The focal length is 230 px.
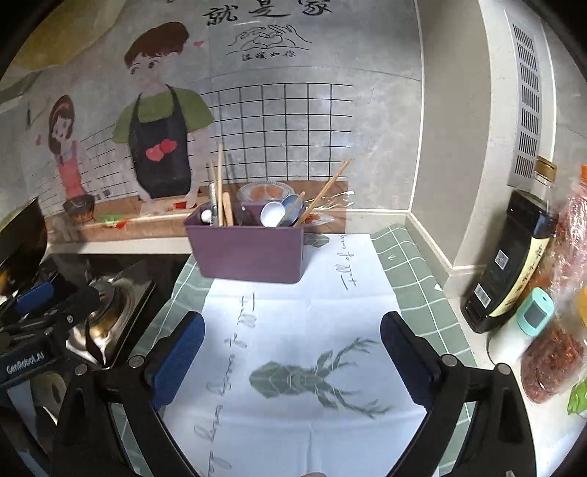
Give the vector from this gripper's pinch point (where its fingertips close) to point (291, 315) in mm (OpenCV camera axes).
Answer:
(-3, 56, 180)

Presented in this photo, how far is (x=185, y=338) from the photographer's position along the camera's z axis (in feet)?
0.276

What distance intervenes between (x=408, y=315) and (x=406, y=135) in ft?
1.078

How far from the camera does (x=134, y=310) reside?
0.293 metres

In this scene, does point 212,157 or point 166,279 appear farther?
point 212,157

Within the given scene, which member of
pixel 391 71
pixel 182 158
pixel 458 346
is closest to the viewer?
pixel 458 346

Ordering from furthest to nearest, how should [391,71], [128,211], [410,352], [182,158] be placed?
[128,211] → [182,158] → [391,71] → [410,352]

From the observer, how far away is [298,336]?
0.922ft

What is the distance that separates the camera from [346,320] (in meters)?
0.298

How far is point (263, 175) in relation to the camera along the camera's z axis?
0.424m

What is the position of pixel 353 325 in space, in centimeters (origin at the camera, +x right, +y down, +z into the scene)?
(8.3, 10.3, 28.9)

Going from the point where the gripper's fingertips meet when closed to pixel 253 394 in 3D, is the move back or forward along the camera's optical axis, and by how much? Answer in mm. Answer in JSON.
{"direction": "forward", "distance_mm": 85}

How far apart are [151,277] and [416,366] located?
16.34 inches

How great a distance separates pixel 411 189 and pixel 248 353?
43.2cm

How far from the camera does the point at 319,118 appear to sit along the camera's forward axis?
1.166 ft

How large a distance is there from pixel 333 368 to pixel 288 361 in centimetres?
5.5

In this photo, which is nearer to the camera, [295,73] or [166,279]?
[295,73]

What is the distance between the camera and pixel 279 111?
1.149ft

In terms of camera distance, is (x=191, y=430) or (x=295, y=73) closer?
(x=191, y=430)

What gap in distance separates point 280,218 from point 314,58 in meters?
0.295

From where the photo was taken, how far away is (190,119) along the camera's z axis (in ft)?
1.161

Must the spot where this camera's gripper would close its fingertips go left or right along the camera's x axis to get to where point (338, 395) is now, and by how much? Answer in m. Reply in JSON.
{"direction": "right", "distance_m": 0.050}

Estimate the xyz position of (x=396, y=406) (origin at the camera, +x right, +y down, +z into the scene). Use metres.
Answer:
(0.114, 0.172, 0.184)

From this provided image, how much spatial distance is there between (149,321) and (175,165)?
0.315 metres

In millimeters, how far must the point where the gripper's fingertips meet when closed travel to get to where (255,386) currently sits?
158

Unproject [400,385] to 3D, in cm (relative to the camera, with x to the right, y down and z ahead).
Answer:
(12.6, 15.9, 20.8)

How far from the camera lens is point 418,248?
0.389 meters
